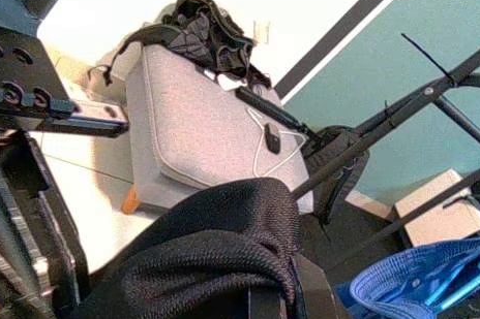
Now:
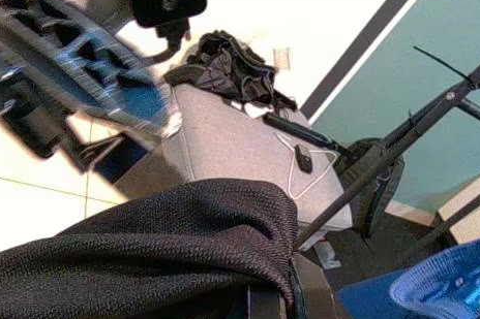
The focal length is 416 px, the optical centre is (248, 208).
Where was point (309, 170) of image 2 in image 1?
[277, 151]
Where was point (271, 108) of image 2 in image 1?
[245, 83]
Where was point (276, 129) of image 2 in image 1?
[248, 105]
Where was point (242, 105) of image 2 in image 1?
[215, 76]
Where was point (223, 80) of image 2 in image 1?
[199, 46]
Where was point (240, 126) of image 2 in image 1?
[211, 97]
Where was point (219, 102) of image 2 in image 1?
[192, 69]
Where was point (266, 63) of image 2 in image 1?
[244, 34]
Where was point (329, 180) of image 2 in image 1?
[295, 163]
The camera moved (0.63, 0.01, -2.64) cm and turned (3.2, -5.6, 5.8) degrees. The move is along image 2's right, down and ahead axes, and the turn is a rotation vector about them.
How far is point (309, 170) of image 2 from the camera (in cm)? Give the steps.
Same point in image 1: (277, 151)
Lens distortion: small
Corrected for the turn = (277, 151) rotated by (-3.2, 5.6, -5.8) degrees = (313, 169)
Disparity in x = 313 - 309 = 4 px, too small to triangulate
Depth ~ 109.6 cm
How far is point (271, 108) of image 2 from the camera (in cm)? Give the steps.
Same point in image 1: (245, 83)
Lens distortion: small
Corrected for the turn = (245, 83) rotated by (-3.2, 5.6, -5.8) degrees = (274, 107)
Disparity in x = 274 - 271 = 3 px, too small to triangulate
Depth ~ 115.6 cm
